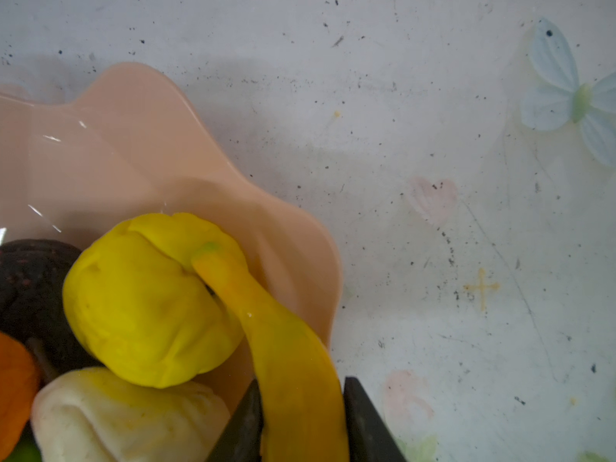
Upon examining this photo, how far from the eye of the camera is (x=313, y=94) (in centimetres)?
18.4

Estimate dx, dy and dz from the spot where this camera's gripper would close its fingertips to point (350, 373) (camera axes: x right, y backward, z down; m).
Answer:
(0.030, -0.072, 0.031)

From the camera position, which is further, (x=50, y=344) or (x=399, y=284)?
(x=399, y=284)

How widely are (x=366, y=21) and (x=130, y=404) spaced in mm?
250

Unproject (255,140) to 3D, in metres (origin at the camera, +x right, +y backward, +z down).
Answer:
(-0.035, -0.176, -0.056)

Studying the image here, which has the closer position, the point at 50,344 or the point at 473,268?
the point at 50,344

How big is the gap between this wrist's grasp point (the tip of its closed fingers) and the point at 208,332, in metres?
0.040

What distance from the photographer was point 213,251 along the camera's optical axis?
95 millimetres

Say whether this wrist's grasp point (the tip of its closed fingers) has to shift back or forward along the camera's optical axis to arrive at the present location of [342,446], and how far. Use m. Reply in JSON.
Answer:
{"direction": "back", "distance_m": 0.021}

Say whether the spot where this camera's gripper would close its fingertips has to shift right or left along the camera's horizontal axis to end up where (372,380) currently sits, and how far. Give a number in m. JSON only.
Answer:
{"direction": "right", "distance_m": 0.044}

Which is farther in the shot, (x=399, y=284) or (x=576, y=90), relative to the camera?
(x=576, y=90)

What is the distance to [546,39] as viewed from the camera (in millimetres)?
208

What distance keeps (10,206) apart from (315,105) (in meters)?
0.177

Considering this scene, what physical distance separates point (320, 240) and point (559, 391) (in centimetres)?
20.9

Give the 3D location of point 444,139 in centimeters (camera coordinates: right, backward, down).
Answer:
(9.7, -19.0, -6.0)

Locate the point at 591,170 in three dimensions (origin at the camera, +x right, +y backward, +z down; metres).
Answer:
(0.210, -0.199, -0.042)

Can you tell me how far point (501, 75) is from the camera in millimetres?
201

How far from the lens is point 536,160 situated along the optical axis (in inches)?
7.69

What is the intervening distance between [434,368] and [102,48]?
0.296 metres

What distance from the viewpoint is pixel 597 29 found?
213mm

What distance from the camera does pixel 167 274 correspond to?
88 mm

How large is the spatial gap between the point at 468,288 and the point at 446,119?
4.47 inches

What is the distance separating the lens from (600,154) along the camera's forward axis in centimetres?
20.1

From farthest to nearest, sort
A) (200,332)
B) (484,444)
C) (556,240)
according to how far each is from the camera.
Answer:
1. (556,240)
2. (484,444)
3. (200,332)

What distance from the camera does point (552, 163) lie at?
196 mm

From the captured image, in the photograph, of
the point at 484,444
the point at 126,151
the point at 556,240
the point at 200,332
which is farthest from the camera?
the point at 556,240
